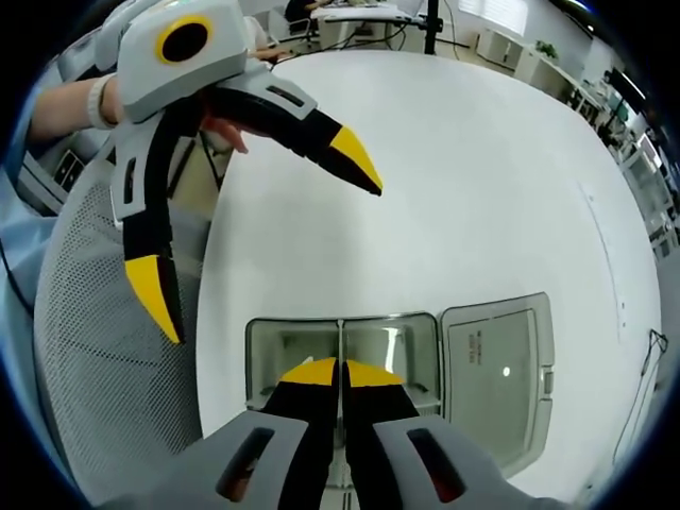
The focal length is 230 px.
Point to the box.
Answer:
(262,356)

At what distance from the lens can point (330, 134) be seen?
0.393 feet

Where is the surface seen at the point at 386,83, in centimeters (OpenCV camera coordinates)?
(7.9, -30.8, 29.7)

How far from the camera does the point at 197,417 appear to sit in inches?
6.77

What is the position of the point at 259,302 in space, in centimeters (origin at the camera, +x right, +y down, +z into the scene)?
(-6.8, 3.5, 17.9)

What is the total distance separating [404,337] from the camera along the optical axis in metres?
0.16

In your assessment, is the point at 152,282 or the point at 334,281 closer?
the point at 152,282

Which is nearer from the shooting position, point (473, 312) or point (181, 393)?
point (473, 312)

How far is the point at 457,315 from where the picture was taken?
12.8 cm

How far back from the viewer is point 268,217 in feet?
0.68

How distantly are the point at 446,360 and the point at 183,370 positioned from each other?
0.25 m

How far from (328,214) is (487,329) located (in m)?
0.17

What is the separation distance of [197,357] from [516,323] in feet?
0.90

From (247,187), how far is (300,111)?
139 millimetres

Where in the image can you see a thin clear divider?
(341,338)

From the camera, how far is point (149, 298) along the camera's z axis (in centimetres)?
7.8

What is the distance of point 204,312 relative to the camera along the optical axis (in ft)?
0.59

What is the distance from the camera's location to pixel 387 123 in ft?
0.82

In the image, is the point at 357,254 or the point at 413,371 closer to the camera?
the point at 413,371
